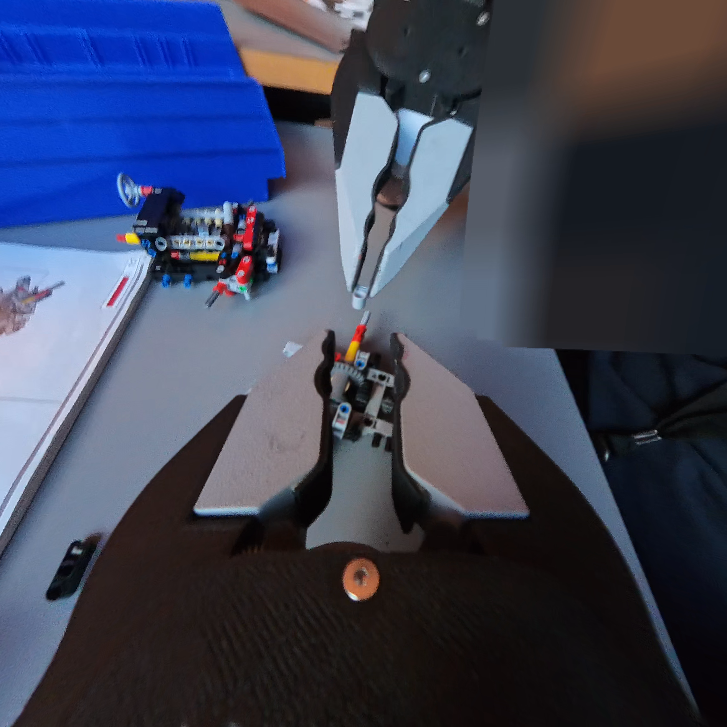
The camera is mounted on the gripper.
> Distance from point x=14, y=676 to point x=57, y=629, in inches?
0.7 inches
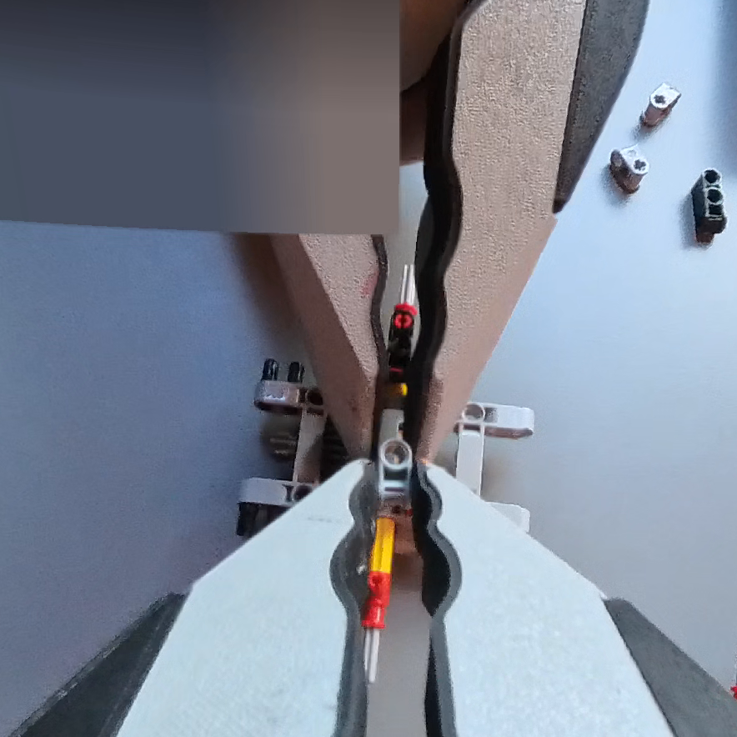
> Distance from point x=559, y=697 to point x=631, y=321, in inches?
7.7 inches
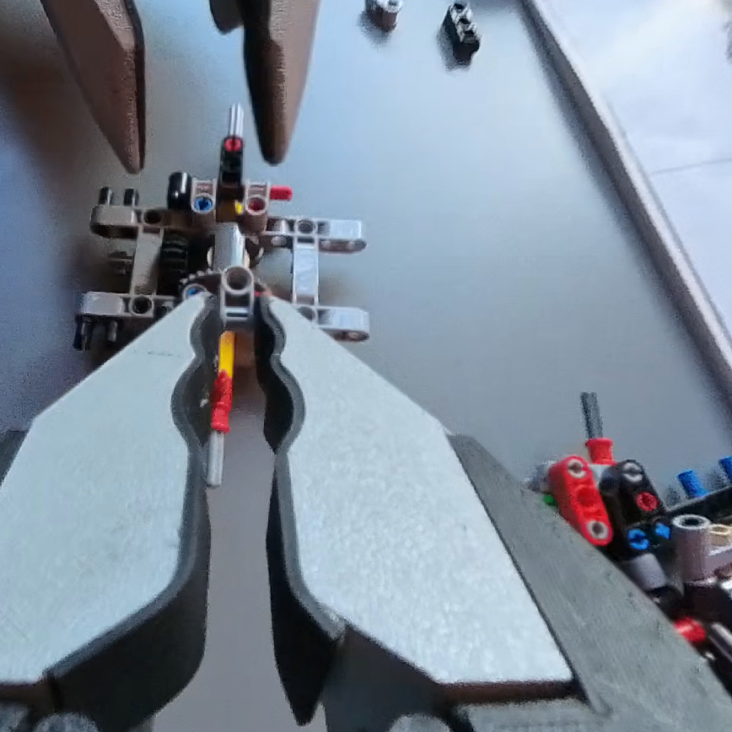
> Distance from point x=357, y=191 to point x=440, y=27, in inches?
3.6 inches
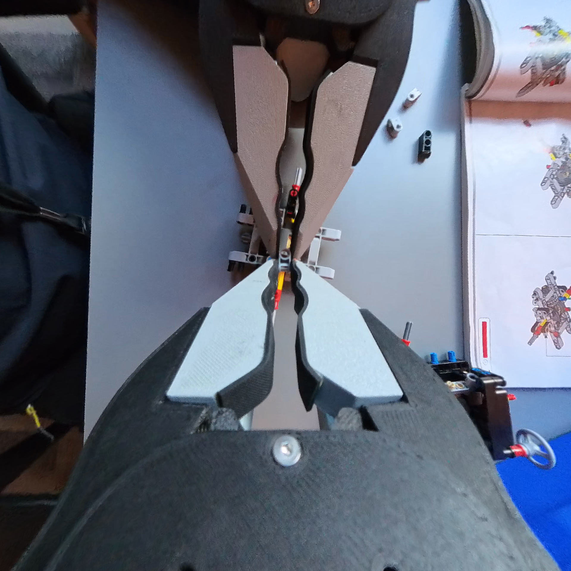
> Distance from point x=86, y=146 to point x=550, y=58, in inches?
19.6 inches
